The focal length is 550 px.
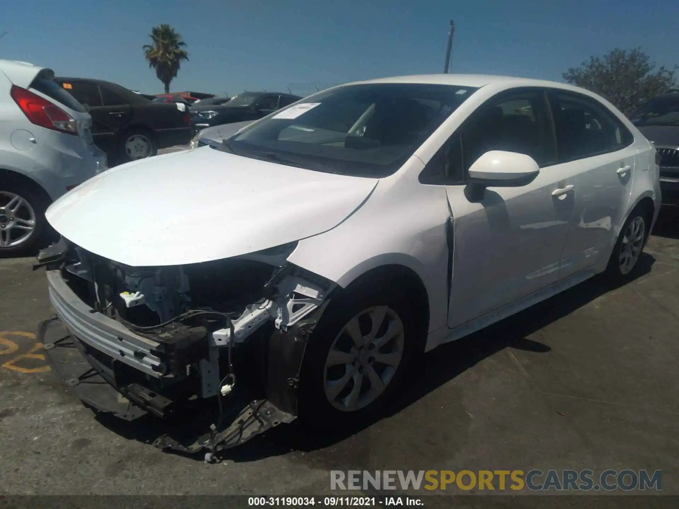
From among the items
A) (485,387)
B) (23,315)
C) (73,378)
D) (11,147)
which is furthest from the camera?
(11,147)

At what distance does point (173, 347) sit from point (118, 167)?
172 centimetres

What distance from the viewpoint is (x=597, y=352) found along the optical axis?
373 centimetres

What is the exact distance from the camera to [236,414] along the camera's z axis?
2.35 metres

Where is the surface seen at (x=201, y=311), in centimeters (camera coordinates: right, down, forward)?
(-56, 23, 222)

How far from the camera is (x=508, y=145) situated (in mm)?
3340

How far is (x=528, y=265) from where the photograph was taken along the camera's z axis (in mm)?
3408

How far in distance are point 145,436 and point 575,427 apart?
216 centimetres

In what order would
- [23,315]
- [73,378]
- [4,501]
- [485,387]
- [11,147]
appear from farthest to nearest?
[11,147]
[23,315]
[485,387]
[73,378]
[4,501]

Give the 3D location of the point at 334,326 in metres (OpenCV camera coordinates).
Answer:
(-0.02, 0.31, 2.36)

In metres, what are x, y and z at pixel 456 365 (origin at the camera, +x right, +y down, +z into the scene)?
(0.72, 0.68, 3.40)

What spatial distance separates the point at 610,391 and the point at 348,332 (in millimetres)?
1803

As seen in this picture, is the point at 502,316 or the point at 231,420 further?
the point at 502,316

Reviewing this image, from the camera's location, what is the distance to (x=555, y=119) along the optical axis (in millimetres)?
3688

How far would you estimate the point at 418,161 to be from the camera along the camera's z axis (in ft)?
9.16

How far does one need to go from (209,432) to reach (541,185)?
93.4 inches

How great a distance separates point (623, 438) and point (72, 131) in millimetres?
4754

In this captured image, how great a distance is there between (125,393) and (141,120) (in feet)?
28.3

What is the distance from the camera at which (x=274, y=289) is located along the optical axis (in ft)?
7.48

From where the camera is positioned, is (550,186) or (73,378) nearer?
(73,378)

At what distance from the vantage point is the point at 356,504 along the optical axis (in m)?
2.26

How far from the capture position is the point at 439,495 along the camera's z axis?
92.8 inches
